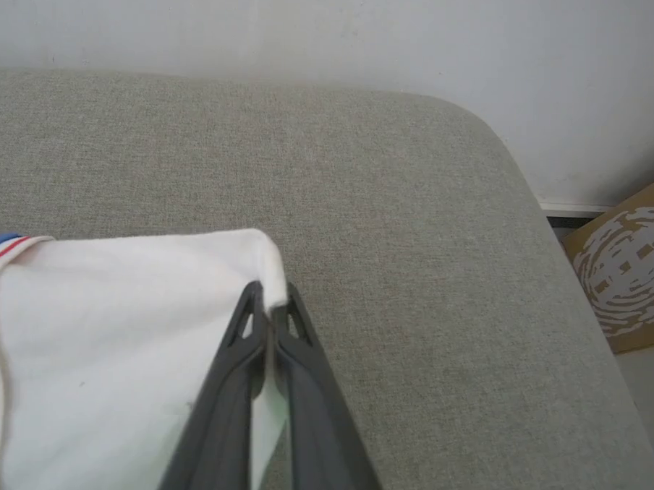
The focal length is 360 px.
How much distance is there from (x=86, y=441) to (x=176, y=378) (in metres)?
0.039

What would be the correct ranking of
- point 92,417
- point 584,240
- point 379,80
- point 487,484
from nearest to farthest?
point 92,417
point 487,484
point 379,80
point 584,240

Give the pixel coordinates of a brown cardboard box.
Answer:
(650, 268)

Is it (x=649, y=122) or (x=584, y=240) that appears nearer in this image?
(x=649, y=122)

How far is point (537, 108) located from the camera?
19.93 inches

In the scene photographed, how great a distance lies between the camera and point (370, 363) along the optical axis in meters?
0.187

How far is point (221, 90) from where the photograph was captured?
0.274 meters

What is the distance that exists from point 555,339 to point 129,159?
0.288m

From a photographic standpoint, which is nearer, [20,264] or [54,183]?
[20,264]

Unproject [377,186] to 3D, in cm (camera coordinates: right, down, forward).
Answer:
(3.4, -4.1, 25.9)

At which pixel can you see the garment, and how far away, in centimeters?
(113, 333), 13.3 centimeters

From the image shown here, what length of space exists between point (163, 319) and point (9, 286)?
67mm

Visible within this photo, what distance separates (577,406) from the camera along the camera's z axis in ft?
0.717

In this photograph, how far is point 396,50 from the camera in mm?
397

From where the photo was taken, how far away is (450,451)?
0.179m

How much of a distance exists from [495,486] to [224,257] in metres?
0.167

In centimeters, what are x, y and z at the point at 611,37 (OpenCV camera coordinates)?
(30.7, -22.5, 42.2)

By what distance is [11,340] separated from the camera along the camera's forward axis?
0.123 metres

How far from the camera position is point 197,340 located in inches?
5.51
